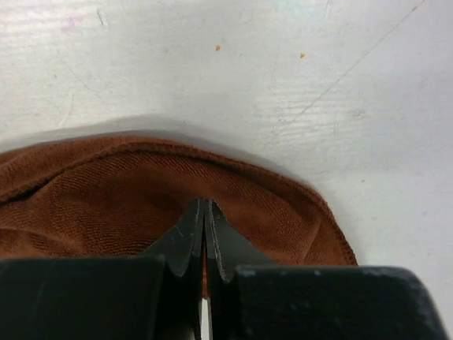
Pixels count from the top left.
Along the line the hand is pointing, how far ahead of the fingertips does the brown cloth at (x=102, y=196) lie (centimetres)? Around 1.3 cm.
how far is the brown cloth off the gripper centerline, left or right (centimetres)? 5.5 cm to the left.
